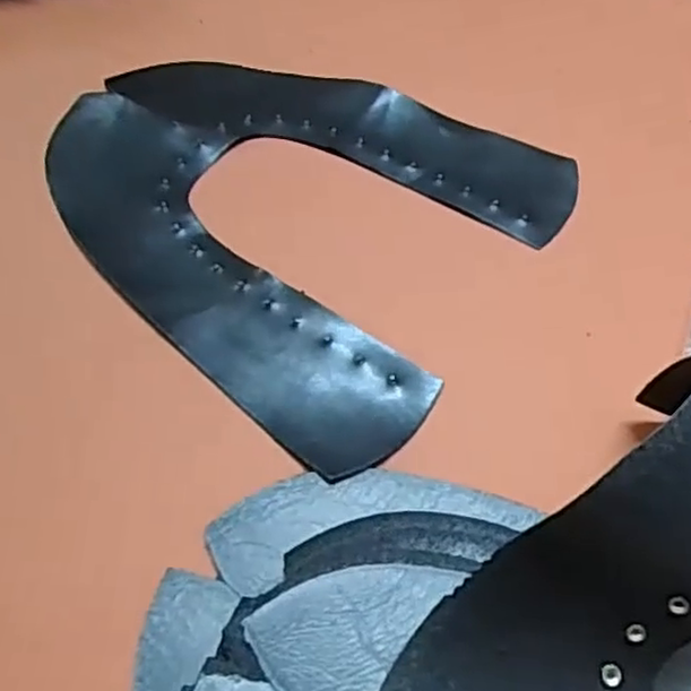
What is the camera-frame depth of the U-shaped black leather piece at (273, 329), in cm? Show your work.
Edge pixels: (56, 129), (436, 402)
Physical size across the view ≈ 26.1 cm
Size in pixels = √((436 − 56)² + (402 − 129)²) = 468 px
Focal length ≈ 760 px
Depth = focal length × physical size ÷ size in pixels = 760 × 26.1 ÷ 468 = 42.4 cm
